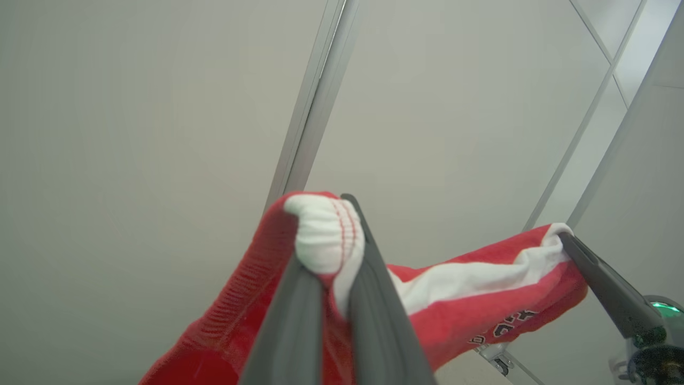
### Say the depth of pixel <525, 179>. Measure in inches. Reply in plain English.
Pixel <525, 179> appears at a camera distance of 33.0 inches.

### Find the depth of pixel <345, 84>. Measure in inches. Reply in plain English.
Along the camera's viewing axis, pixel <345, 84> is 18.5 inches out.

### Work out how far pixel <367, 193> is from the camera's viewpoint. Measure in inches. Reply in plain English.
The estimated depth of pixel <367, 193> from the camera is 23.1 inches.

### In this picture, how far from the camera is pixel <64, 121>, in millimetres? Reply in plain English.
From the lens, pixel <64, 121> is about 312 millimetres away.

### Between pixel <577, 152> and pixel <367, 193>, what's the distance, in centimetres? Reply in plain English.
Measured in 3D, the distance from pixel <577, 152> to pixel <367, 193> is 82.9 centimetres.

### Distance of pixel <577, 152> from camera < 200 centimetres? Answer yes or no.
Yes

